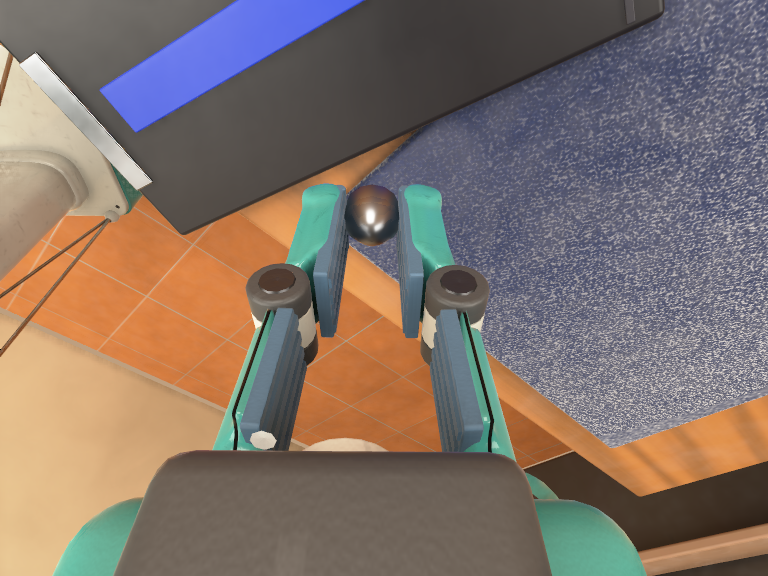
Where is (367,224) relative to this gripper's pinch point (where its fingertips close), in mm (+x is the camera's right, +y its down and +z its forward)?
(-1, -5, -4)

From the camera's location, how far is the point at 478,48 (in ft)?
0.701

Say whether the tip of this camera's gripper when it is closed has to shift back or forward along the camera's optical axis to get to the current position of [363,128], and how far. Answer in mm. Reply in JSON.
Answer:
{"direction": "forward", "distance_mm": 106}

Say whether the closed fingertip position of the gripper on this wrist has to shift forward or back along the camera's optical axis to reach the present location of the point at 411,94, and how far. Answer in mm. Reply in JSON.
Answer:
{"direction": "forward", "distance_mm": 93}

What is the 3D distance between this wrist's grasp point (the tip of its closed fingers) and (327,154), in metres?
0.136

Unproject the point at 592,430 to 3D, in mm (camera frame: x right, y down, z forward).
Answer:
(227, 155, 475)

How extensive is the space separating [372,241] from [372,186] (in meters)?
0.019

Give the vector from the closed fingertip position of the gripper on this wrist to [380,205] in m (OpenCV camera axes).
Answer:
(0.003, -0.011, -0.003)

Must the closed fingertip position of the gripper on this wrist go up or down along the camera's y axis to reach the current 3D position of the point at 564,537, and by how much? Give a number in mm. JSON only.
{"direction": "down", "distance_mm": 43}

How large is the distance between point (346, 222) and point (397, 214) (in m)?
0.016

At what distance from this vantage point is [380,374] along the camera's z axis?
1692mm

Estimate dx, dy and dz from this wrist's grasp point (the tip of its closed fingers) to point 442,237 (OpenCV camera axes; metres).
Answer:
(0.020, 0.000, -0.017)

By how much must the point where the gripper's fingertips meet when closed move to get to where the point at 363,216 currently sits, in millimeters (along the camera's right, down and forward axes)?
(-2, -8, -4)

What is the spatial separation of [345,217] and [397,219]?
1.6cm

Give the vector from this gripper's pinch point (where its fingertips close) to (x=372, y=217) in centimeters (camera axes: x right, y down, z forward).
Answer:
(0.0, -0.7, -0.4)

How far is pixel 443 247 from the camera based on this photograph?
4.54 inches

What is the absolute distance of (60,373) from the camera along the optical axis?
1505mm

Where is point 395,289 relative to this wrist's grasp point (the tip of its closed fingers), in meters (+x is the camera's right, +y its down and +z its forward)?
(0.013, 0.015, 0.209)

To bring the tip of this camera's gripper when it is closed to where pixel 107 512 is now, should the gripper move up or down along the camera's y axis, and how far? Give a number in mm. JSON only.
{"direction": "down", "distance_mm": 42}

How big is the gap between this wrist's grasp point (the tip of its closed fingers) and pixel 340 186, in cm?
2.1
